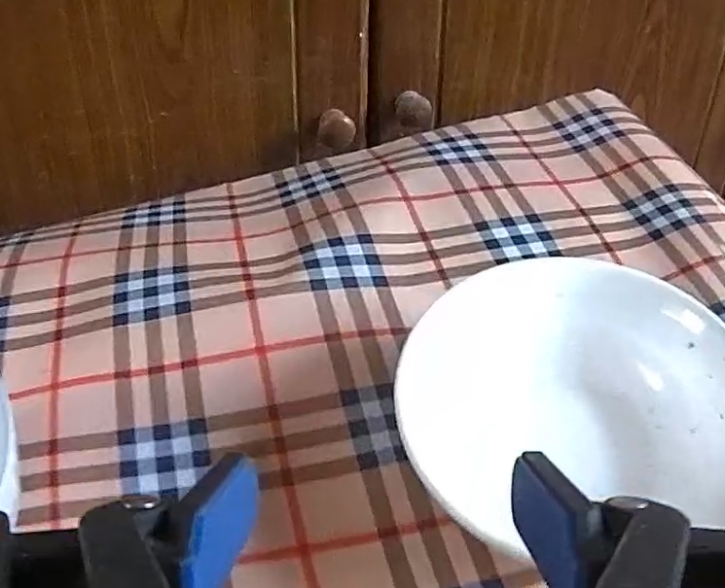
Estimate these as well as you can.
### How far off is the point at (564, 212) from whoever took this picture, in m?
0.419 m

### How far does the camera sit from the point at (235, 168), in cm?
54.2 cm

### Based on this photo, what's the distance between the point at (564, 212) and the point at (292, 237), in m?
0.161 m

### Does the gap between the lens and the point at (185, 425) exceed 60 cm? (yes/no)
no

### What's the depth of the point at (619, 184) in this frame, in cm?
44.3 cm

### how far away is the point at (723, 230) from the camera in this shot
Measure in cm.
39.9 cm

